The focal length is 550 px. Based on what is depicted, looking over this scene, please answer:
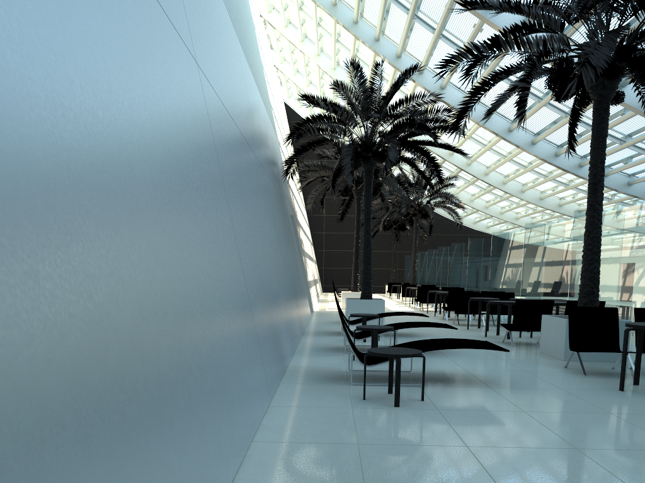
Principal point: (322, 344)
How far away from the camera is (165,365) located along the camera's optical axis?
8.35 ft

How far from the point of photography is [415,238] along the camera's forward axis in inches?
1080

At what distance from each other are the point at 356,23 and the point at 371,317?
13189 mm

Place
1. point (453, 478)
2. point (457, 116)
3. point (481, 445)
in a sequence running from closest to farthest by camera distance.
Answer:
point (453, 478) → point (481, 445) → point (457, 116)

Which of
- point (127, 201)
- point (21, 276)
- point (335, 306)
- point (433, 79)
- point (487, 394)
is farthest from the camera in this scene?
point (335, 306)

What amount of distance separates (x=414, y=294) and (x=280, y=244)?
47.7ft

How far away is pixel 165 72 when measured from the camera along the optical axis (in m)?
3.75

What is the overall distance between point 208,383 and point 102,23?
75.4 inches

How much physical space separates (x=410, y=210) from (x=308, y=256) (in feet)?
20.0

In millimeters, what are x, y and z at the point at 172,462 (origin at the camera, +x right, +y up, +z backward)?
(-652, -517, -2382)

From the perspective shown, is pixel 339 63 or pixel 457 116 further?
pixel 339 63

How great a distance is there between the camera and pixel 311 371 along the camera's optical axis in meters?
7.18

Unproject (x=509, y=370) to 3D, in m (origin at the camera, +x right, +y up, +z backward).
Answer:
(2.59, -0.37, -7.60)

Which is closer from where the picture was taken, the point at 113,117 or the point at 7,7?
the point at 7,7

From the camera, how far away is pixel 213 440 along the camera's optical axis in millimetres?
3107

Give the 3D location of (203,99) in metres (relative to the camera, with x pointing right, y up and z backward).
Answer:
(-1.10, 2.25, -5.06)

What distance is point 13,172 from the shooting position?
1579 mm

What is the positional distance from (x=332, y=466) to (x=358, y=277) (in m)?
17.1

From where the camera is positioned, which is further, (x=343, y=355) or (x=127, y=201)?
(x=343, y=355)

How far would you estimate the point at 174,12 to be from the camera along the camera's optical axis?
450cm

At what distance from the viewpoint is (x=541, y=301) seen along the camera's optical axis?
10.1m

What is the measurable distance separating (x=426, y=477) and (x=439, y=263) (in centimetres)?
2267

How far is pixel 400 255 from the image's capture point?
3886cm
